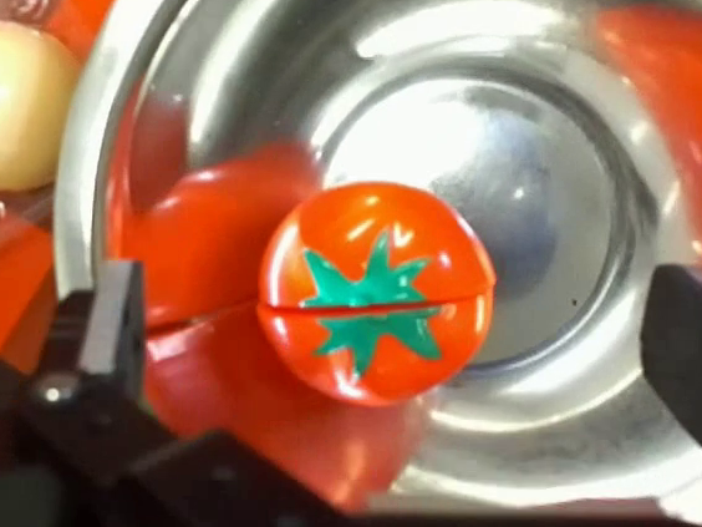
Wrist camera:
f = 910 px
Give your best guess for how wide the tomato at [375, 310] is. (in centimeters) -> 5.1 cm
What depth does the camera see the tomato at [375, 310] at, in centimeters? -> 20.1 cm
